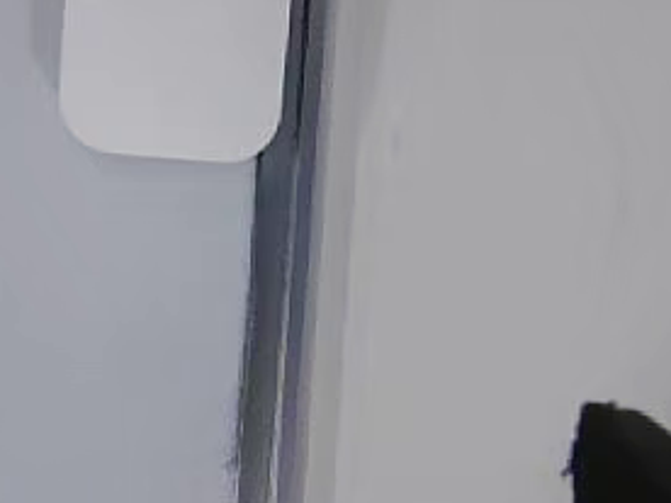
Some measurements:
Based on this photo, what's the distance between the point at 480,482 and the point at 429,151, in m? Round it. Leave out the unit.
0.10
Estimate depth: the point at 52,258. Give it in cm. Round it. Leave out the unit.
35
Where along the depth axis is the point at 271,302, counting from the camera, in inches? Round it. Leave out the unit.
14
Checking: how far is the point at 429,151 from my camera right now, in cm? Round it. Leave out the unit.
36
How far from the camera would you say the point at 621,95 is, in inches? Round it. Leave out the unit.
14
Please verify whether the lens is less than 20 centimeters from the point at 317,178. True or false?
false
